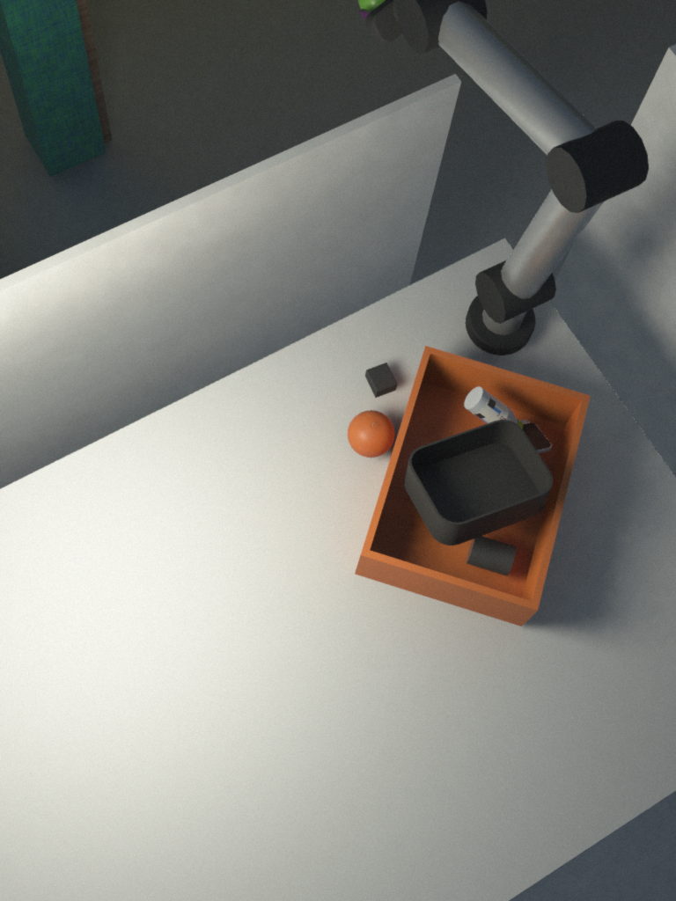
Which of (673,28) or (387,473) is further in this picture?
(673,28)

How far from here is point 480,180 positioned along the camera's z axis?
3415mm

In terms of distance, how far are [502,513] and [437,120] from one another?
817mm

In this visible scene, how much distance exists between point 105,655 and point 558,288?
4.532 ft

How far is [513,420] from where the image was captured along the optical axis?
205.1 centimetres

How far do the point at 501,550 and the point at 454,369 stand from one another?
33.2 cm

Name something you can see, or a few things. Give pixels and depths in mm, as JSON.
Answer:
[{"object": "bin", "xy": [477, 481], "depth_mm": 2001}, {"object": "cylinder", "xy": [491, 555], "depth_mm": 2000}]

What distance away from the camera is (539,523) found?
81.97 inches

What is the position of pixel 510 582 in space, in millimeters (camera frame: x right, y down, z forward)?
(300, 230, 2040)

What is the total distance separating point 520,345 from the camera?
2176 mm

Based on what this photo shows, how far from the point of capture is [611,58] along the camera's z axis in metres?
3.606

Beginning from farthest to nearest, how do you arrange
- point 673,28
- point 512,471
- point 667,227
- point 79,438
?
1. point 673,28
2. point 79,438
3. point 667,227
4. point 512,471

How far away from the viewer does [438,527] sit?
190.2 cm

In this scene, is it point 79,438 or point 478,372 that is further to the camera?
point 79,438

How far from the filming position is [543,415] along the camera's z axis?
84.48 inches

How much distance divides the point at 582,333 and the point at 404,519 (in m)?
0.885

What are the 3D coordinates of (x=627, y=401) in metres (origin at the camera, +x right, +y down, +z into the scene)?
(0.660, -0.111, 2.685)

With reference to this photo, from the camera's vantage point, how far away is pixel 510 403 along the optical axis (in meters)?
2.141
